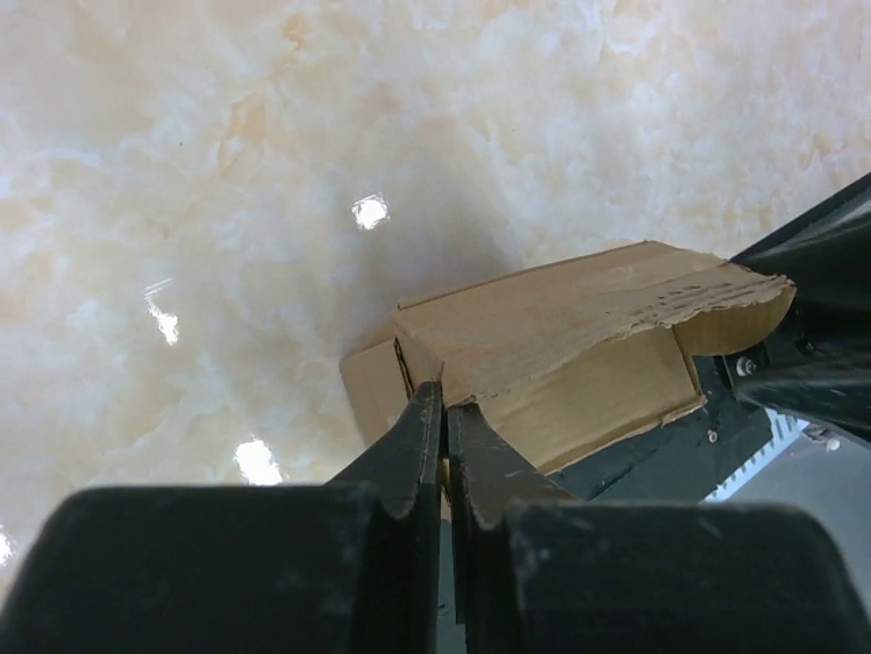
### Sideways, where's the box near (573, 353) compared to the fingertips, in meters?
right by 0.031

